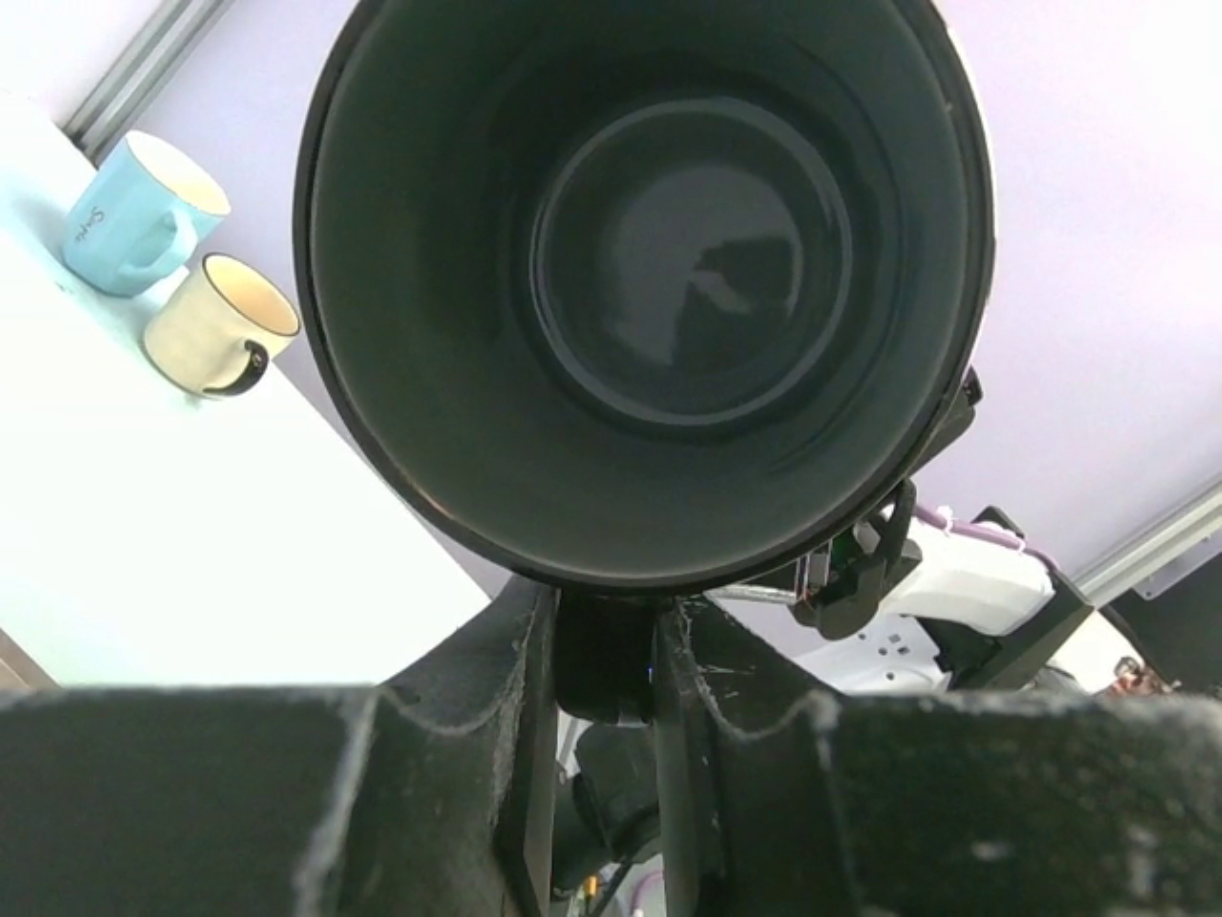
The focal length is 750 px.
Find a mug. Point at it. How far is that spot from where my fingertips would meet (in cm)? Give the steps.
Where the fingertips would meet: pixel (608, 553), depth ≈ 14.9 cm
Mug: pixel (142, 218), depth ≈ 55.7 cm
Ahead = object depth − fingertip depth = 55.7 − 14.9 = 40.8 cm
Right of the fingertips ≈ -35.7 cm
Down from the fingertips ≈ -20.3 cm
Straight-line distance = √(ahead² + right² + down²) = √(40.8² + (-35.7)² + (-20.3)²) = 57.9 cm
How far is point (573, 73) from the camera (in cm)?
11.6
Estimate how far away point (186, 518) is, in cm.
50.2
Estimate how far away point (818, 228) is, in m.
0.119
